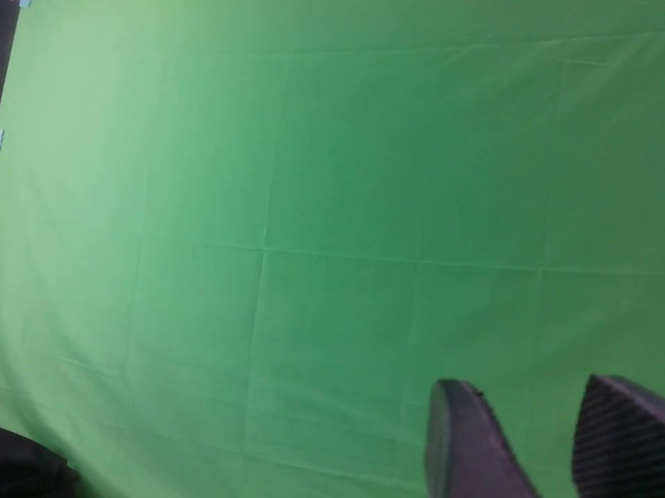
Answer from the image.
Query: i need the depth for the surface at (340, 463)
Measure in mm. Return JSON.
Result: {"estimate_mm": 705}
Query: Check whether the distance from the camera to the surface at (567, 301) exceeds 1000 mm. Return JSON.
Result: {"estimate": false}
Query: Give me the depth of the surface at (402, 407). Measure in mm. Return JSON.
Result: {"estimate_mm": 687}
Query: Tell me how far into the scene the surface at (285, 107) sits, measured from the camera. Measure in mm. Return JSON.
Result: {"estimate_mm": 766}
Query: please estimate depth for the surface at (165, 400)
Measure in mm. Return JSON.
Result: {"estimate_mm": 782}
